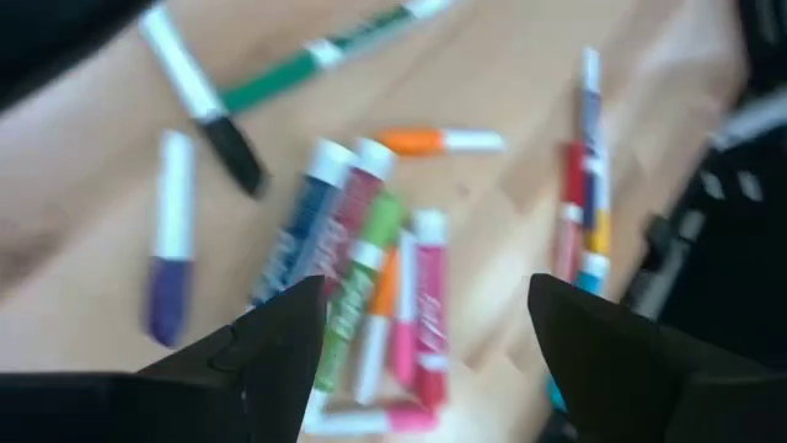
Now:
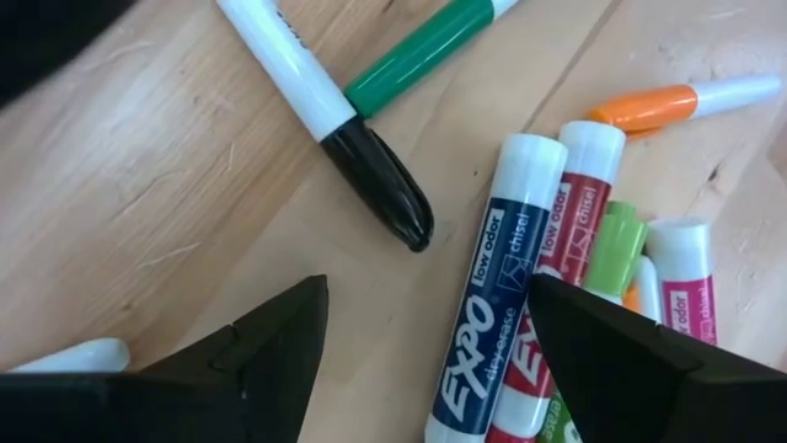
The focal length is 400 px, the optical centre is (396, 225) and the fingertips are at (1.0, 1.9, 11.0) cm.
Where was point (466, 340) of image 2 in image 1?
[275, 253]
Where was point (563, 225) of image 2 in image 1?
[353, 200]
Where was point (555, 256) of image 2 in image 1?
[344, 216]
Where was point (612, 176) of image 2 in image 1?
[383, 176]
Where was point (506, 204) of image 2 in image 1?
[310, 179]
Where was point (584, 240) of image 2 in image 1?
[361, 209]
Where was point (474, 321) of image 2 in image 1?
[281, 246]
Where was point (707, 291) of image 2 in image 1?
[442, 255]
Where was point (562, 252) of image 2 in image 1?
[346, 214]
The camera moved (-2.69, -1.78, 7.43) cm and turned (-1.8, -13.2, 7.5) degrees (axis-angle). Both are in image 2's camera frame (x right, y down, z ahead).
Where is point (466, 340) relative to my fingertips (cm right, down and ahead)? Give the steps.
Match in image 1: (275, 253)
Lens distortion: small
Corrected for the turn = (275, 253) rotated by (1.8, 13.2, -7.5) degrees = (374, 249)
Shift in x = 374 - 466 = -92 px
Pixels from centre = 374 - 396 = -22 px
Depth = (focal length * move right - pixels from centre * move ahead) / shift = (400 * (-2.69) - (-22) * 7.43) / (-92) = (-1076 - (-163.46)) / (-92) = -912.54 / (-92) = 9.9 cm
Right of the camera = (x - centre x) * depth / focal length = (466 - 396) * 9.9 / 400 = 1.7 cm
Down from the camera = (y - centre y) * depth / focal length = (340 - 225) * 9.9 / 400 = 2.8 cm
From the fingertips = (right, down, depth) - fingertips = (1.7, 2.8, 9.9) - (1.0, 1.9, 11.0) = (0.7, 0.9, -1.1) cm
Would the fingertips close on that exact spot? yes
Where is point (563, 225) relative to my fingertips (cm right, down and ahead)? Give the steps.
Match in image 1: (353, 200)
Lens distortion: small
Corrected for the turn = (353, 200) rotated by (1.8, 13.2, -7.5) degrees = (442, 187)
Shift in x = 442 - 563 = -121 px
Pixels from centre = 442 - 396 = 46 px
Depth = (focal length * move right - pixels from centre * move ahead) / shift = (400 * (-2.69) - 46 * 7.43) / (-121) = (-1076 - 341.78) / (-121) = -1417.78 / (-121) = 11.7 cm
Right of the camera = (x - centre x) * depth / focal length = (563 - 396) * 11.7 / 400 = 4.9 cm
Down from the camera = (y - centre y) * depth / focal length = (225 - 225) * 11.7 / 400 = 0.0 cm
From the fingertips = (right, down, depth) - fingertips = (4.9, 0.0, 11.7) - (1.0, 1.9, 11.0) = (3.9, -1.9, 0.7) cm
Would the fingertips close on that exact spot? maybe
